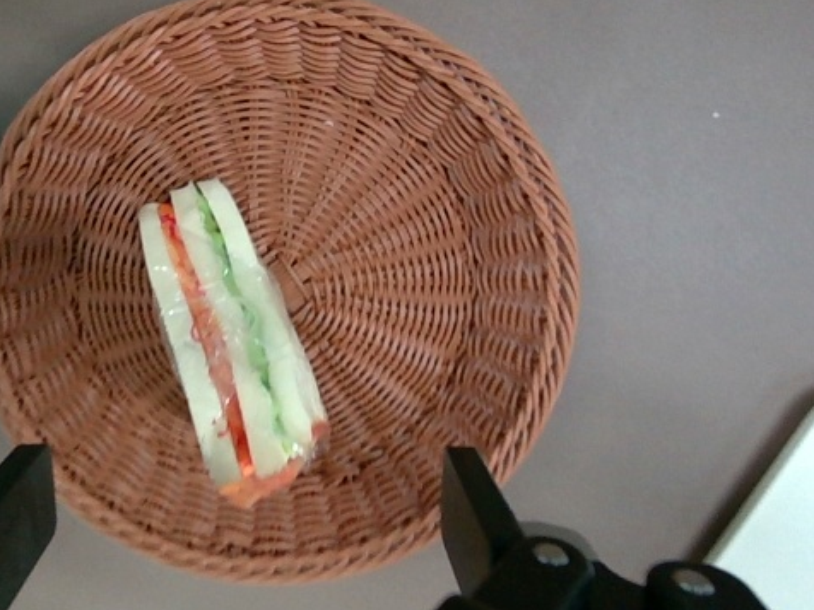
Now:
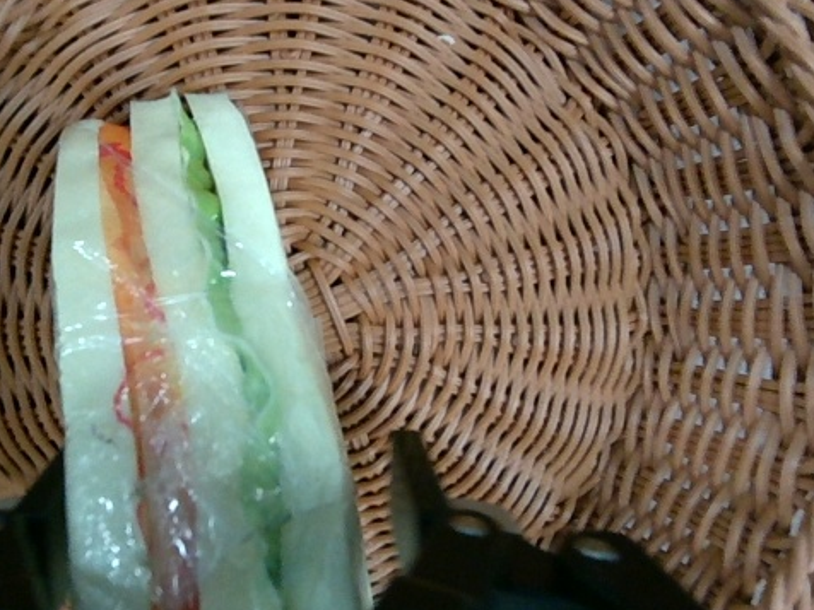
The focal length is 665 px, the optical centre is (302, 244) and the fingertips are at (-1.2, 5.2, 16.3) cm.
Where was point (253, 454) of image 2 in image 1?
[251, 343]
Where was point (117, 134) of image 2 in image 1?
[166, 209]
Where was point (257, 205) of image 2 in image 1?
[240, 235]
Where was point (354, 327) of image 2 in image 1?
[308, 284]
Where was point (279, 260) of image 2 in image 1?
[254, 259]
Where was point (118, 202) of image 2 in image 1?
[174, 244]
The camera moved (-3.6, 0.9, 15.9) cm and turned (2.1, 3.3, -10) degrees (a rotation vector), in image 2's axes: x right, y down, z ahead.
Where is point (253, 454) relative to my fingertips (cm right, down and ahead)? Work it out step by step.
Match in image 1: (251, 343)
Lens distortion: small
Without the rotation = (251, 343) rotated by (-2.1, -3.3, 10) degrees = (193, 355)
Parallax in y = 355 - 454 = -99 px
Pixels from centre = 355 - 244 = 111 px
Depth = (focal length * move down - pixels from centre * move ahead) / parallax = (665 * 0.9 - 111 * 15.9) / (-99) = (598.5 - 1764.9) / (-99) = -1166.4 / (-99) = 11.8 cm
Right of the camera = (x - centre x) * depth / focal length = (253 - 302) * 11.8 / 665 = -0.9 cm
Down from the camera = (y - centre y) * depth / focal length = (454 - 244) * 11.8 / 665 = 3.7 cm
From the fingertips = (right, down, depth) - fingertips = (-0.9, 3.7, 11.8) - (-1.2, 5.2, 16.3) = (0.3, -1.5, -4.5) cm
Would the fingertips close on that exact spot? no
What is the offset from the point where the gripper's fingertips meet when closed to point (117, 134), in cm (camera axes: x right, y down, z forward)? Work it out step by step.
Match in image 1: (166, 209)
Lens distortion: small
Without the rotation = (166, 209) rotated by (-2.1, -3.3, 10) degrees = (132, 206)
Parallax in y = 206 - 134 = 72 px
Pixels from centre = 206 - 244 = -38 px
Depth = (focal length * move down - pixels from centre * move ahead) / parallax = (665 * 0.9 - (-38) * 15.9) / 72 = (598.5 - (-604.2)) / 72 = 1202.7 / 72 = 16.7 cm
Right of the camera = (x - centre x) * depth / focal length = (117 - 302) * 16.7 / 665 = -4.6 cm
Down from the camera = (y - centre y) * depth / focal length = (134 - 244) * 16.7 / 665 = -2.8 cm
From the fingertips = (right, down, depth) - fingertips = (-4.6, -2.8, 16.7) - (-1.2, 5.2, 16.3) = (-3.4, -8.0, 0.4) cm
Would the fingertips close on that exact spot? no
